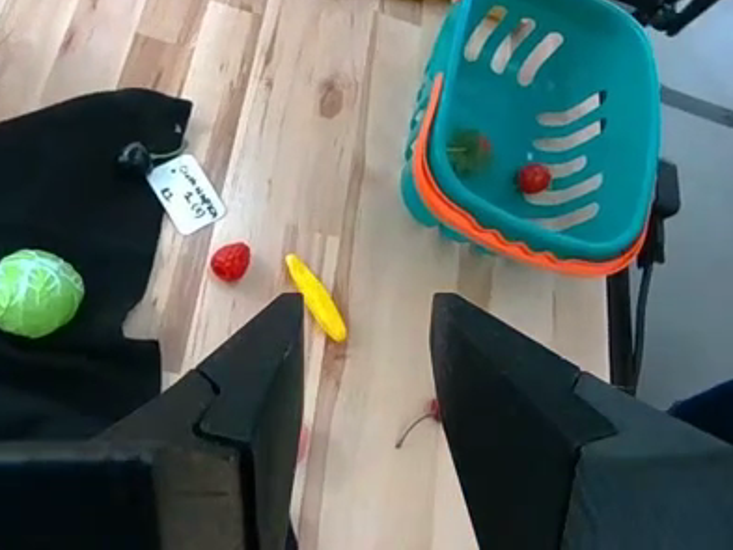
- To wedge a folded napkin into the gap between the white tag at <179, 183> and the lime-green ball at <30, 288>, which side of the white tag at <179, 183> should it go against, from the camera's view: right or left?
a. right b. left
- b.
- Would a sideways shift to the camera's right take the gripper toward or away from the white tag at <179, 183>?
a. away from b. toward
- a.
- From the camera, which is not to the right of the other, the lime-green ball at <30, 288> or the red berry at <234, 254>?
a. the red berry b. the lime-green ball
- b.
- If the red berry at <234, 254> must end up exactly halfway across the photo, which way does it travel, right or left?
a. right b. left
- a.
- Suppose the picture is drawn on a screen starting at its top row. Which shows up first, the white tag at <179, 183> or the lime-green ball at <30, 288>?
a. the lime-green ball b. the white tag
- b.
